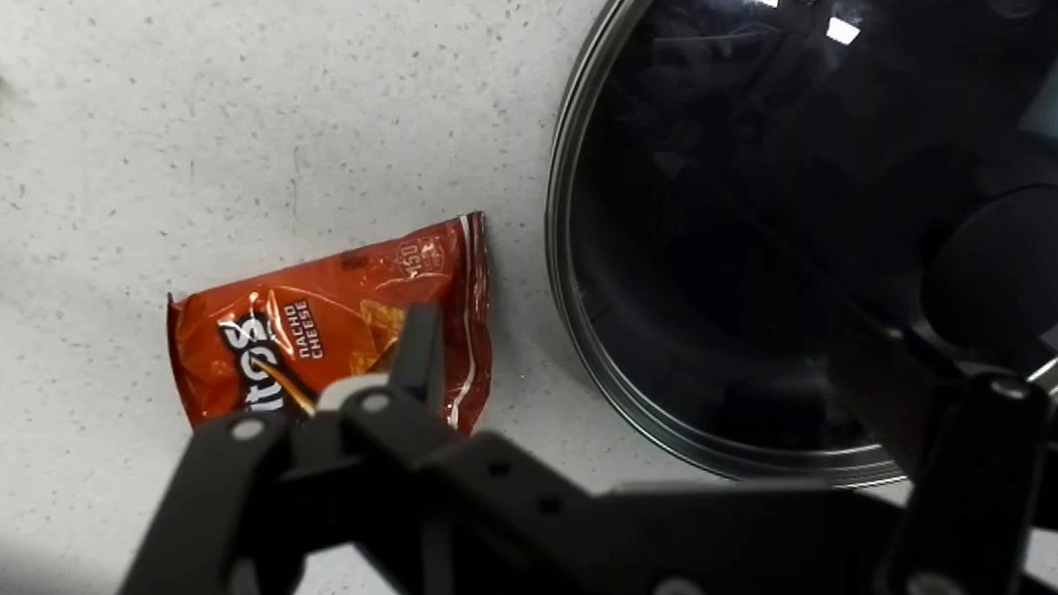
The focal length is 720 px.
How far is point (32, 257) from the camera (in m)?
0.318
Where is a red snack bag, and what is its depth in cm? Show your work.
Pixel: (285, 332)
Edges: (168, 336), (485, 322)
Size in pixels = √((485 − 168)² + (336 − 322)²) = 317 px
True size ≈ 13.7 cm
Distance = focal length × true size / size in pixels = 720 × 13.7 / 317 = 31.1 cm
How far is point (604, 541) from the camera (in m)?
0.077
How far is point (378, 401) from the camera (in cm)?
11.4
